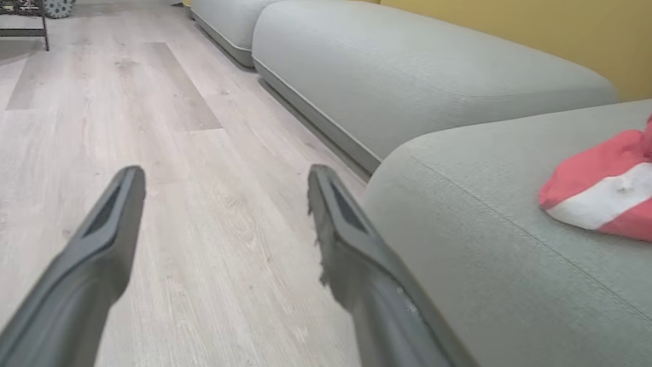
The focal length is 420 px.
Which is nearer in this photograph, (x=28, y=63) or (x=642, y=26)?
(x=642, y=26)

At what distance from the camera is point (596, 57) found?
121.5 cm

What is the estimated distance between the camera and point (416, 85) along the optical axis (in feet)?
3.264

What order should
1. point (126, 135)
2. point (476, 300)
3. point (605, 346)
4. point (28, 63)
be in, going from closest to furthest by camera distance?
1. point (605, 346)
2. point (476, 300)
3. point (126, 135)
4. point (28, 63)

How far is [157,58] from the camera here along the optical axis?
1941 millimetres

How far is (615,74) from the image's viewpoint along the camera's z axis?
3.892ft

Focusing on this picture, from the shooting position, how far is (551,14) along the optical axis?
1.291 metres

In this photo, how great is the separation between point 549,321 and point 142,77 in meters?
1.683

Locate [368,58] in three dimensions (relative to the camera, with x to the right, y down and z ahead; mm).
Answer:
(113, -336, 1134)

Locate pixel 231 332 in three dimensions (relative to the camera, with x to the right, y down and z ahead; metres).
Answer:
(-0.163, 0.255, 0.735)

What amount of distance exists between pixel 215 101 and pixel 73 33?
1352mm

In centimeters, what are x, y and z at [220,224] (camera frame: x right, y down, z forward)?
(-24.3, 9.7, 96.0)

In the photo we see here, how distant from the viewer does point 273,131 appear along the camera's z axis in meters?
1.399

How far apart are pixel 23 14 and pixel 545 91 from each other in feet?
9.969

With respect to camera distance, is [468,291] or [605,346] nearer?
[605,346]

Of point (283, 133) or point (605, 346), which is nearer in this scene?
point (605, 346)

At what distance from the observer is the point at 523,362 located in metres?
0.510

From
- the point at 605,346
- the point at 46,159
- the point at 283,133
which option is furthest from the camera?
the point at 283,133

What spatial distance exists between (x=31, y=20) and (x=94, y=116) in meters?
1.679

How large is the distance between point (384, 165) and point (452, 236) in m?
0.174

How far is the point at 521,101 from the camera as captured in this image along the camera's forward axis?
98.5cm

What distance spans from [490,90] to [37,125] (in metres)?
1.312

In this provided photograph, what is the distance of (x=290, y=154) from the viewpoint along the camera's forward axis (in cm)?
128.1
